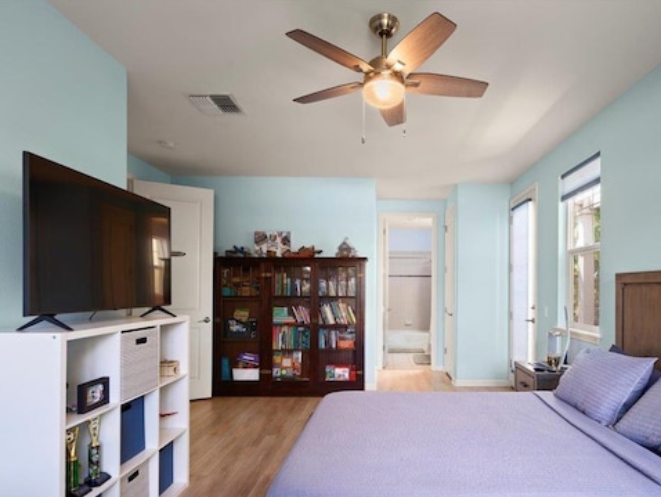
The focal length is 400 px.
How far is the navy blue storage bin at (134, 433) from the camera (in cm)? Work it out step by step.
Opposite edges: (132, 400), (132, 458)
Real span ≈ 29.6 cm
Apparent span = 458 - 400 = 58 px
Depth = focal length * real span / apparent span = 400 * 29.6 / 58 = 204.1 cm
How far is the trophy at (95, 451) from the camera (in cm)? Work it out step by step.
Opposite edges: (99, 417), (97, 487)
Real span ≈ 30.0 cm
Apparent span = sqrt((99 - 97)^2 + (487 - 417)^2) = 70 px
Depth = focal length * real span / apparent span = 400 * 30.0 / 70 = 171.4 cm
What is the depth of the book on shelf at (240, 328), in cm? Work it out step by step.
Opposite edges: (224, 327), (256, 329)
Real span ≈ 37.3 cm
Apparent span = sqrt((256 - 224)^2 + (329 - 327)^2) = 32 px
Depth = focal length * real span / apparent span = 400 * 37.3 / 32 = 466.2 cm
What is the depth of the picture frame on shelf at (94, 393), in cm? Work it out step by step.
Opposite edges: (108, 377), (77, 413)
Real span ≈ 20.1 cm
Apparent span = sqrt((108 - 77)^2 + (413 - 377)^2) = 48 px
Depth = focal length * real span / apparent span = 400 * 20.1 / 48 = 167.5 cm
